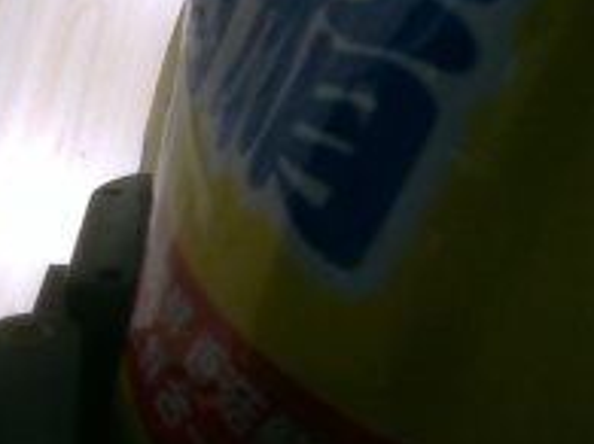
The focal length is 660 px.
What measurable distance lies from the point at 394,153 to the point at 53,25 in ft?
0.92

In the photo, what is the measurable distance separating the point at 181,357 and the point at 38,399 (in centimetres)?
1.7

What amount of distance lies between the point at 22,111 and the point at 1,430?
0.25 metres

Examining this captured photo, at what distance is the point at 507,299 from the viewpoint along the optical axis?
54 millimetres

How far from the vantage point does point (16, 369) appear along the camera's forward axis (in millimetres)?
71

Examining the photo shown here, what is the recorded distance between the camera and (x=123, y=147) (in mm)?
395

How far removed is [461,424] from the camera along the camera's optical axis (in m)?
0.06

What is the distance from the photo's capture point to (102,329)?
88 millimetres

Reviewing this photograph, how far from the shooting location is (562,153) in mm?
51

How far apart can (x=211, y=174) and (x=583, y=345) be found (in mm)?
33

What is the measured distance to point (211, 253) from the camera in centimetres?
6.3

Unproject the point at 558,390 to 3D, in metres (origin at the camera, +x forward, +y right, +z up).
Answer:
(0.056, 0.019, -0.013)

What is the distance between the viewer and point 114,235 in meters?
0.10

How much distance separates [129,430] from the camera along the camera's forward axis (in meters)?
0.07

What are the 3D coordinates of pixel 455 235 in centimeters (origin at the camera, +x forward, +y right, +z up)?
(5.3, 1.1, -0.1)

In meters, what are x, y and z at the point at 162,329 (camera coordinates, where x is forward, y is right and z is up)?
(0.069, -0.014, -0.011)
